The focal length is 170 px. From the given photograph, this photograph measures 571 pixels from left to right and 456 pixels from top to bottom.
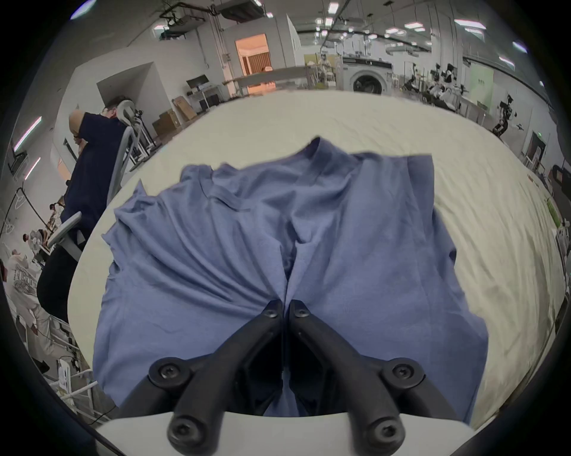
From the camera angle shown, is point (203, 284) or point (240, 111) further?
point (240, 111)

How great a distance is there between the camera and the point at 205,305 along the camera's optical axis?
0.161m

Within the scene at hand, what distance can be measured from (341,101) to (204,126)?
1.736 ft

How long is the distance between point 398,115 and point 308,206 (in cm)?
52.5

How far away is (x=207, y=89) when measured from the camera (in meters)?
3.816

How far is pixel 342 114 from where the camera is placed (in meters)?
0.397

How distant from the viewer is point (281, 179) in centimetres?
24.4

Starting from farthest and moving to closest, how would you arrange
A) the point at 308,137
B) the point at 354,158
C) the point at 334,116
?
the point at 334,116
the point at 308,137
the point at 354,158

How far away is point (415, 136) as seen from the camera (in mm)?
294

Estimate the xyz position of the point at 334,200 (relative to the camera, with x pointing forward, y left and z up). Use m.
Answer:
(0.216, -0.064, 0.038)

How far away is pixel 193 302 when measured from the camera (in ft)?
0.539

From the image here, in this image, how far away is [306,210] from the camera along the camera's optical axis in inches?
8.11

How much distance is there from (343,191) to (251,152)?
0.190 meters

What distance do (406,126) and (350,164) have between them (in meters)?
0.310

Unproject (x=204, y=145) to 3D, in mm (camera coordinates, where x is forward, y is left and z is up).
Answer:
(371, 211, 216)

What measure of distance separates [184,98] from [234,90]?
199.8 cm

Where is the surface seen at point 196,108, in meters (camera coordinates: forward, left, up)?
(4.025, 2.896, 3.867)

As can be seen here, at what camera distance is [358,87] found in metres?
1.351

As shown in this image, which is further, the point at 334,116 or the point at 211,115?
the point at 211,115

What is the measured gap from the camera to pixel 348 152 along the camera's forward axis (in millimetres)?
260

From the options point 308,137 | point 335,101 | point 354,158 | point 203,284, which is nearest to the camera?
point 203,284

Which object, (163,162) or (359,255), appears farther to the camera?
(163,162)

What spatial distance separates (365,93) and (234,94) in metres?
6.317
